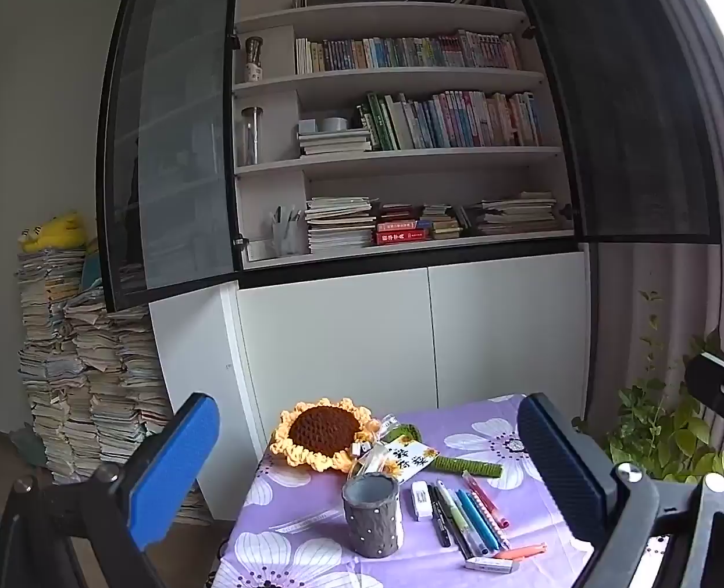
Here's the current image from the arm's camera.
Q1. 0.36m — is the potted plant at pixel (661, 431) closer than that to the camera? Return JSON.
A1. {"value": false}

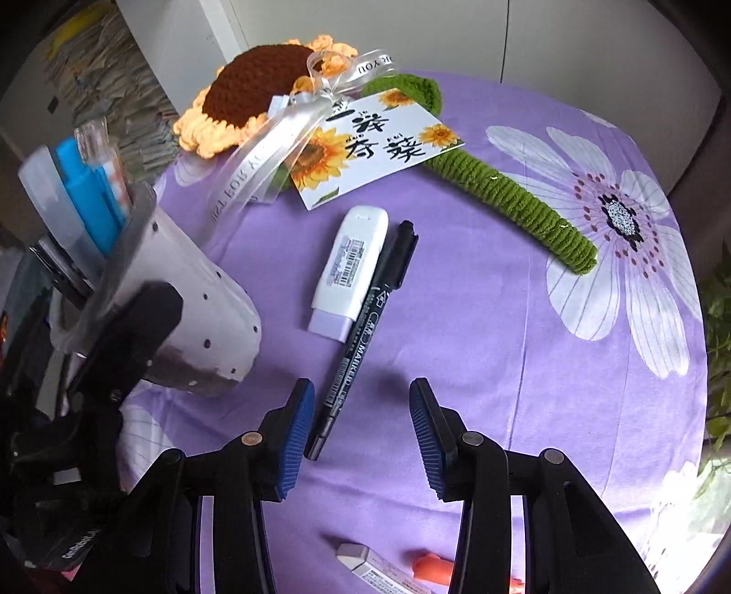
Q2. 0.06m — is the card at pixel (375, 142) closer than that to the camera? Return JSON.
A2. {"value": false}

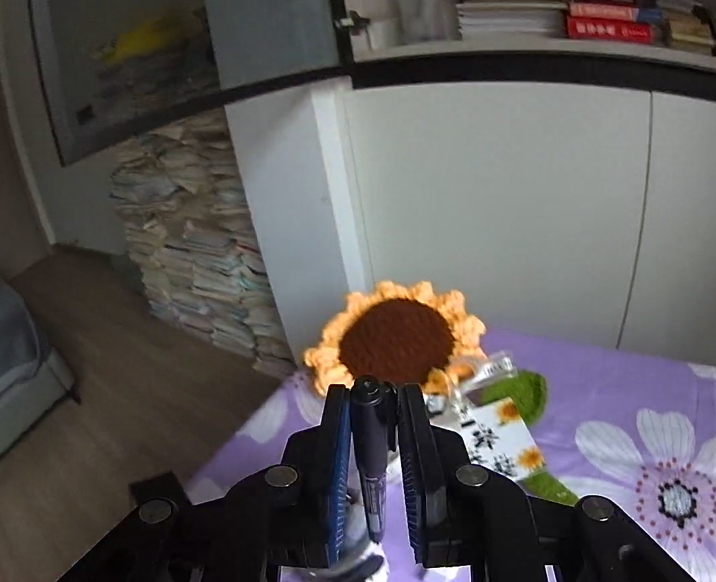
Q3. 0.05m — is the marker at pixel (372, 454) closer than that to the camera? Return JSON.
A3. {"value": false}

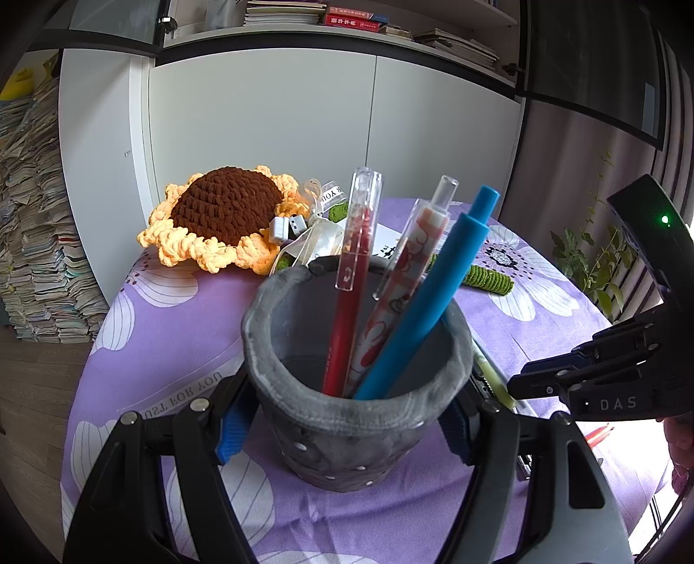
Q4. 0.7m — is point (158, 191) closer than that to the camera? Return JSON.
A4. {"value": true}

